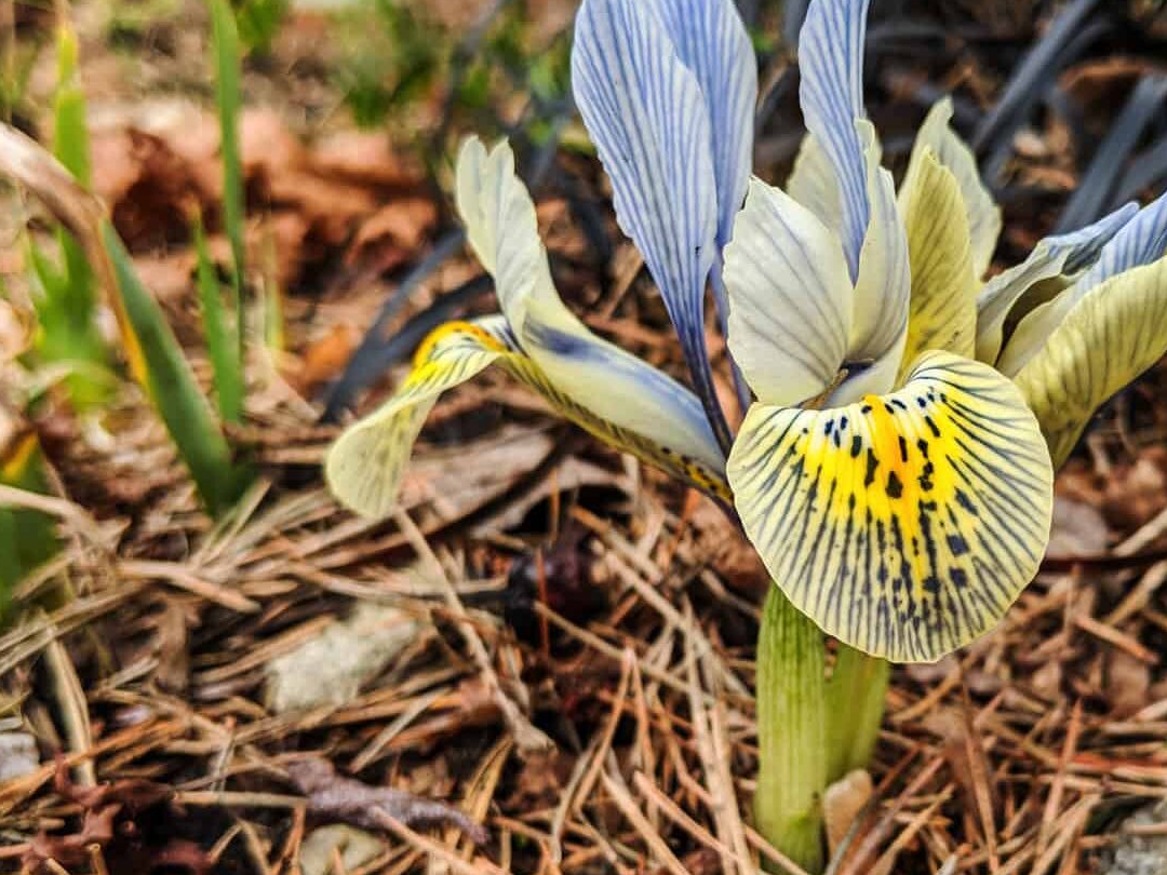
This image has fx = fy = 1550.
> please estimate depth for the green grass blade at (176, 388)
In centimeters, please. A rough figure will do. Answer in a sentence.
Measured from the camera, the green grass blade at (176, 388) is 16 cm away.
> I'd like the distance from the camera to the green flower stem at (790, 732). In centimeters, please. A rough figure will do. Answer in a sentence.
The camera is separated from the green flower stem at (790, 732) by 13 cm.
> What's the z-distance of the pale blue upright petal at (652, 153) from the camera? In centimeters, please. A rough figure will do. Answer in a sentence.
The pale blue upright petal at (652, 153) lies at roughly 12 cm from the camera.
